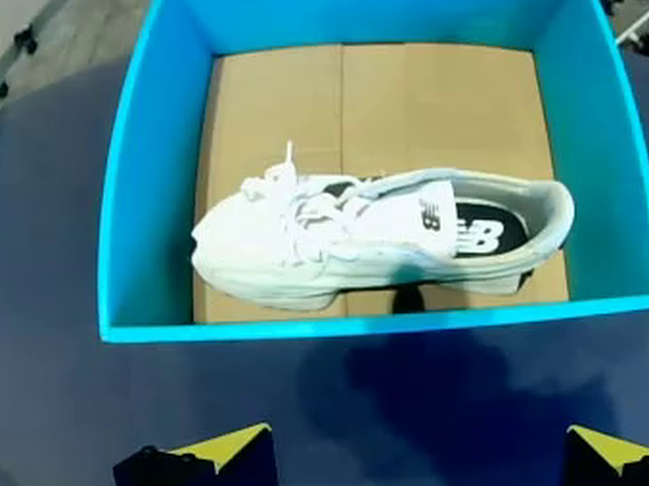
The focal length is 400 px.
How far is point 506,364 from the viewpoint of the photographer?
325mm

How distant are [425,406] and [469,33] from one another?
0.378 metres

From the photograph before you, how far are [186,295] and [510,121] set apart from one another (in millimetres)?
356

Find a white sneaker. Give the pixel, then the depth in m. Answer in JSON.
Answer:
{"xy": [378, 240], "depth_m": 0.256}

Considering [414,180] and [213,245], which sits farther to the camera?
[213,245]

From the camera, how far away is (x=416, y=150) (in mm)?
369

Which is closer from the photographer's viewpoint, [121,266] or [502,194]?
[121,266]

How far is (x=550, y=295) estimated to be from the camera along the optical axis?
0.328 meters

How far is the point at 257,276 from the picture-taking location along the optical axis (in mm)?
291

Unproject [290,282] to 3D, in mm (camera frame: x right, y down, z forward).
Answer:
(-25, 27, 285)

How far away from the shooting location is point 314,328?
0.694ft

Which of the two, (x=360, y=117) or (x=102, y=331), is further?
(x=360, y=117)

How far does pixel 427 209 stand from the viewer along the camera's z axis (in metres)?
0.251

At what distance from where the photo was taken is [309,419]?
0.336 meters

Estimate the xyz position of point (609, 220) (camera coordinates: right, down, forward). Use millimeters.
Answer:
(220, -23, 258)

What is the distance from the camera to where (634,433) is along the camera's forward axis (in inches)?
11.46

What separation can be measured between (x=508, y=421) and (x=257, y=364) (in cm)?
23.7

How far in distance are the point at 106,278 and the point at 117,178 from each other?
0.066m
